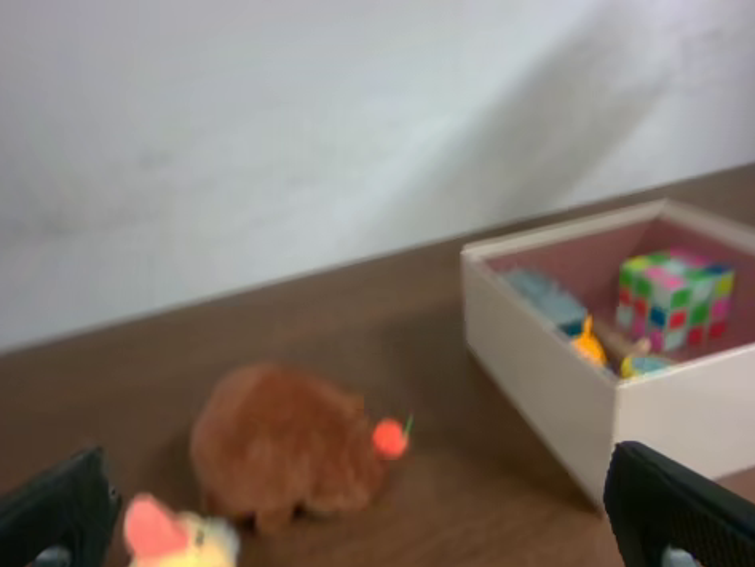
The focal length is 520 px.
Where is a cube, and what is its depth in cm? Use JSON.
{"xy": [674, 285], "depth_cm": 38.6}
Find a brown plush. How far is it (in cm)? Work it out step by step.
Position in the image: (284, 455)
Endpoints: (193, 466), (368, 421)
Size in the image = √((368 - 193)² + (466 - 421)²) = 181 px
True size ≈ 10.4 cm
Distance from the camera = focal length × true size / size in the image = 520 × 10.4 / 181 = 29.9 cm
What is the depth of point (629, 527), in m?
0.088
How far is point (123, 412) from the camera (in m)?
0.438
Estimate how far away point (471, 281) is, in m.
0.410
